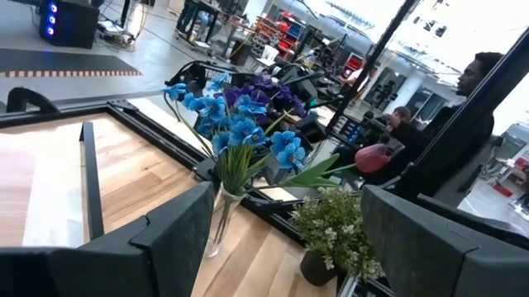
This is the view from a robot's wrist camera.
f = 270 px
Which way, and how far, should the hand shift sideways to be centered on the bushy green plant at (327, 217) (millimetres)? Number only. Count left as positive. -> -102
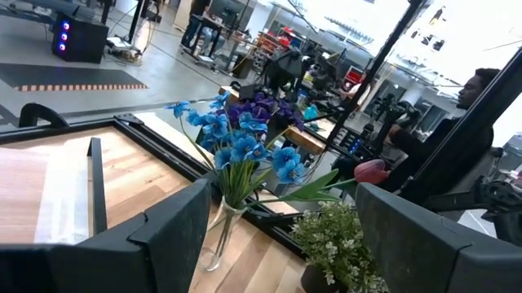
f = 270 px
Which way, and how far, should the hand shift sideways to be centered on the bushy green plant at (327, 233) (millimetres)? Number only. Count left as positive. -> -108
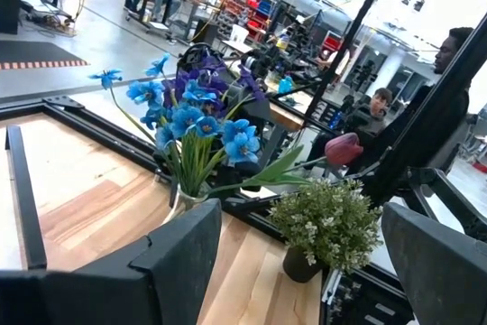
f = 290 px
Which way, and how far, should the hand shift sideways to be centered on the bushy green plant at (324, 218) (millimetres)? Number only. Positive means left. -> -64
